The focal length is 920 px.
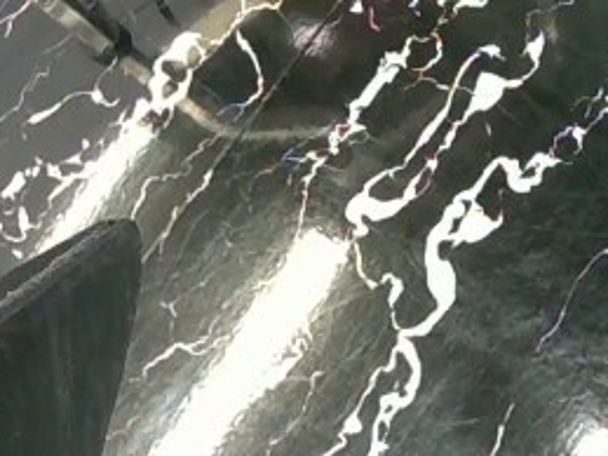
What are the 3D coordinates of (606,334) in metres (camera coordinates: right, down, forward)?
(0.122, 0.043, 0.367)

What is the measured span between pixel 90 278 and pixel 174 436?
30.3cm

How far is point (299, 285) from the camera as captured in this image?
417mm

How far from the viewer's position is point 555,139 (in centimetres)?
39.1

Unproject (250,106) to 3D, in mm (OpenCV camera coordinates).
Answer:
(-26, -59, 446)

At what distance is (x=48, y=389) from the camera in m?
0.119

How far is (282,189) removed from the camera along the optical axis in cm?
43.0

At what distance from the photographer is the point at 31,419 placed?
11.4 centimetres

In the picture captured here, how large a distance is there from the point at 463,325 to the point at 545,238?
0.050 meters

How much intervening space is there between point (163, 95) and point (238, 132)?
1.89 inches

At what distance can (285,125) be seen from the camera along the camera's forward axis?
0.437 m

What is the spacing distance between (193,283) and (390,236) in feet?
0.311

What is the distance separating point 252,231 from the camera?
1.414 feet

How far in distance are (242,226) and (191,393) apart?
3.02 inches

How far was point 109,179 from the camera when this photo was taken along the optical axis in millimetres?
464

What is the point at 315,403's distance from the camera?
40.3cm

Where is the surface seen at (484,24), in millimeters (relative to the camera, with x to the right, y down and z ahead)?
(84, -94, 415)

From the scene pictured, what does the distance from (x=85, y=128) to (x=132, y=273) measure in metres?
0.336
